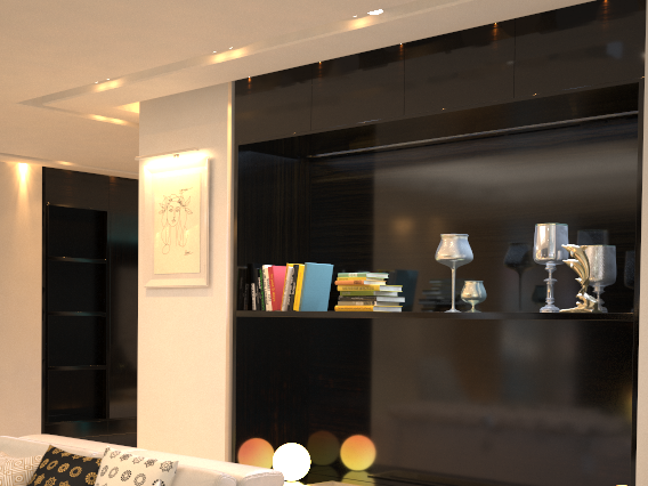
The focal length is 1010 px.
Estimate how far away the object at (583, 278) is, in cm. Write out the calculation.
Endpoints: (582, 246), (581, 312)
Actual size: about 28.2 cm
Size in the image = sqrt((582 - 581)^2 + (312 - 246)^2) = 66 px
Depth = focal length * actual size / size in the image = 1010 * 28.2 / 66 = 431.5 cm
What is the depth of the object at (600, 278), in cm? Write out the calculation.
Endpoints: (596, 244), (606, 312)
Actual size: about 30.5 cm
Size in the image = sqrt((606 - 596)^2 + (312 - 244)^2) = 69 px
Depth = focal length * actual size / size in the image = 1010 * 30.5 / 69 = 446.4 cm
